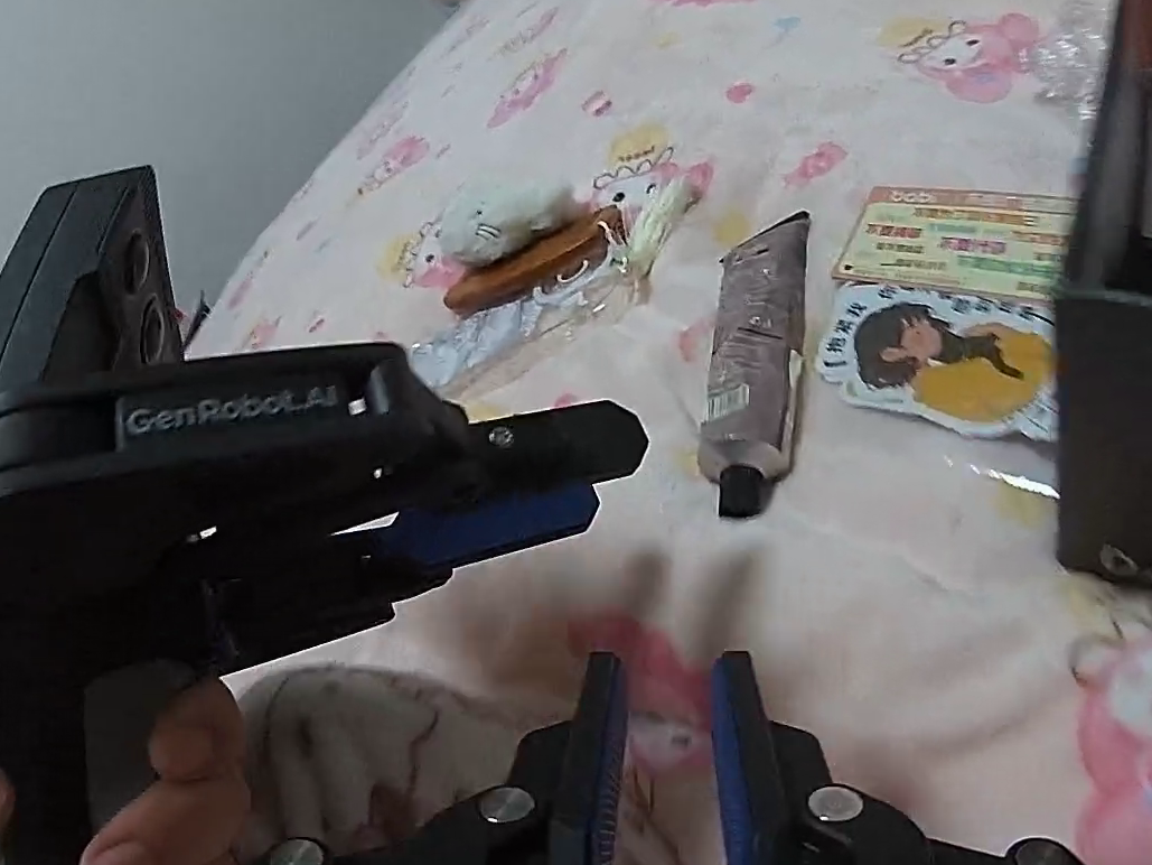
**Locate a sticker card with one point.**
<951, 309>

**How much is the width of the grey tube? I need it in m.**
Around 0.034 m.

